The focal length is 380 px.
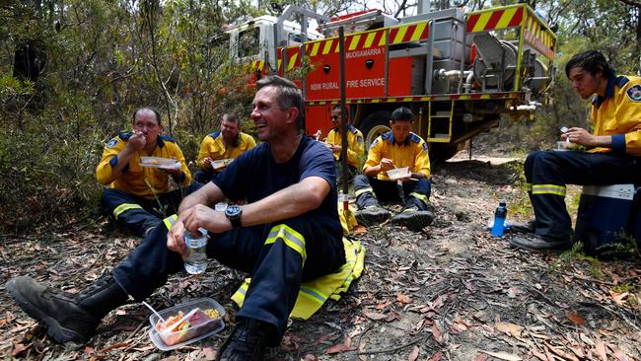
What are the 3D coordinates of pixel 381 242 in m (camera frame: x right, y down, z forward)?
(0.54, 0.55, 3.37)

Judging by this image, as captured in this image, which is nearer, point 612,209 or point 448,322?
point 448,322

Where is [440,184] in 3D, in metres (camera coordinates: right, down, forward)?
(1.90, 0.07, 6.02)

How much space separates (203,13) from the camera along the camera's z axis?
572cm

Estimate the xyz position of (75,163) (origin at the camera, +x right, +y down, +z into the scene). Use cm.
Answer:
(-267, -19, 414)

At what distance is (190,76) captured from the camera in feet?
19.7

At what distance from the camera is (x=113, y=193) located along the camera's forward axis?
3590 millimetres

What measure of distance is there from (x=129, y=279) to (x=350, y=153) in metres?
3.87

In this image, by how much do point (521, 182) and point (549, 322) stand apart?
3.59 meters

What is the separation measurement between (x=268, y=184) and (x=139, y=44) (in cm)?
472

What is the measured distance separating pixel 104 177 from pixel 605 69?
4.30m

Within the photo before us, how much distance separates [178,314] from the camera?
2164 mm

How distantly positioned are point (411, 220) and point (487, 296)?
4.07 feet

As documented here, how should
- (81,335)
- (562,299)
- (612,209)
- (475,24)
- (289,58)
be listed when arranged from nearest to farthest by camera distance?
(81,335) → (562,299) → (612,209) → (475,24) → (289,58)

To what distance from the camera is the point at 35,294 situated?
78.5 inches

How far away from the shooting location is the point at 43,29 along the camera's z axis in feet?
15.4

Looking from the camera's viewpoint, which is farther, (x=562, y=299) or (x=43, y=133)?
(x=43, y=133)

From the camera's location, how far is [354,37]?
7.23 meters

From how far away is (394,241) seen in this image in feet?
11.1

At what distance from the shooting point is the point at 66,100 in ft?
15.2

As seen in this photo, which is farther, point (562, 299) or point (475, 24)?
point (475, 24)

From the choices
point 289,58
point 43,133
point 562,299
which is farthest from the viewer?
point 289,58

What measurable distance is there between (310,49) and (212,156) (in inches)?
151
